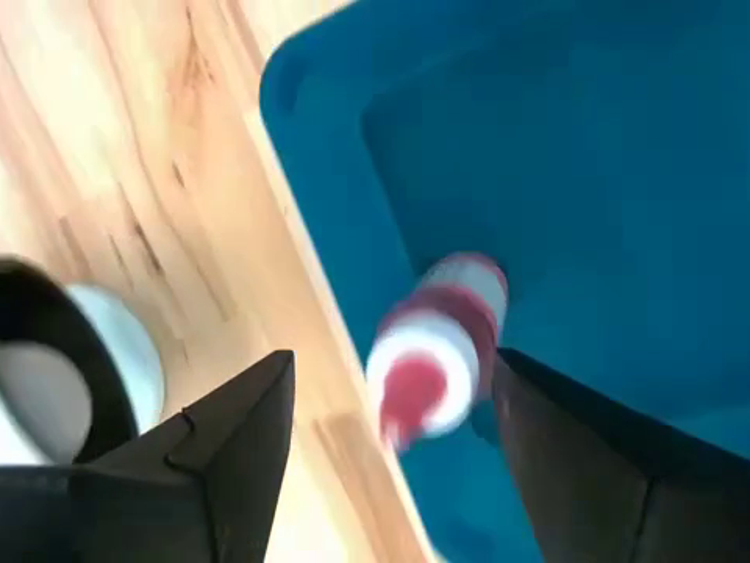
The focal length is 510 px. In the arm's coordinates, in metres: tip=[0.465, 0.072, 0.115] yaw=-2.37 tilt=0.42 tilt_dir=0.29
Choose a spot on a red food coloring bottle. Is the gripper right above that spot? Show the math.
Red food coloring bottle: at (433, 347)
Going straight down, the gripper lands at: (414, 357)
Error right in the picture: about 0.004 m
Error up in the picture: about 0.002 m
Picture right, in the arm's axes = (cos(yaw), sin(yaw)) = (cos(-2.37), sin(-2.37)) = (-0.717, -0.697)
Picture up, in the arm's axes = (-sin(yaw), cos(yaw)) = (0.697, -0.717)
Move = error right * picture right + error up * picture up = 0.004 * (-0.717, -0.697) + 0.002 * (0.697, -0.717) = (-0.001, -0.004) m
Target = tip + move = (0.465, 0.072) + (-0.001, -0.004) = (0.464, 0.068) m
Distance to move = sqrt((-0.001)^2 + (-0.004)^2) = 0.004 m
Lined up (within 0.02 m)? 0.004 < 0.02, so yes
